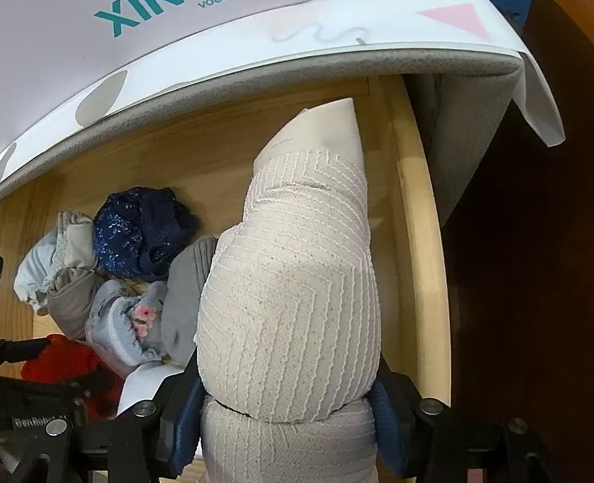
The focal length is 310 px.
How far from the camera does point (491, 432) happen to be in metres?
0.062

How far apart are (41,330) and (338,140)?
0.355 m

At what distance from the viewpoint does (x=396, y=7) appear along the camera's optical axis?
0.278ft

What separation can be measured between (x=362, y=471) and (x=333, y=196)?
0.274 ft

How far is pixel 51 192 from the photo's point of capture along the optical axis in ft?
0.986

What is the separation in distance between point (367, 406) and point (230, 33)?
13.4cm

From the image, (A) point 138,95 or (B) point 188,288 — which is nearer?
(A) point 138,95

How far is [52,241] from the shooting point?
233 mm

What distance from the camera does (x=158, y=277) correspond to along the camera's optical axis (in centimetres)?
20.4

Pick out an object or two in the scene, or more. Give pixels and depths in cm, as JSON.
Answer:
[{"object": "wooden drawer", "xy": [418, 237], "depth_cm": 12.4}, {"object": "shoe box lid", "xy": [108, 23], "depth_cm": 8.5}]

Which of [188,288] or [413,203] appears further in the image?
[188,288]

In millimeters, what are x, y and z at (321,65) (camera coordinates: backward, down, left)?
(-84, -53, -8)

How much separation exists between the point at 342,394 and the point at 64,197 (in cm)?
37.1

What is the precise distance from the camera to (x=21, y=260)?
0.834 ft

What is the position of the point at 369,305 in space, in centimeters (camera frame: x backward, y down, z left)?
(-8.4, 1.7, -2.0)

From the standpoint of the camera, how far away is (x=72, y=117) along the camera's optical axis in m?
0.109

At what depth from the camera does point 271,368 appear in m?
0.073

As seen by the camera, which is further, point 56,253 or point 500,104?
point 56,253
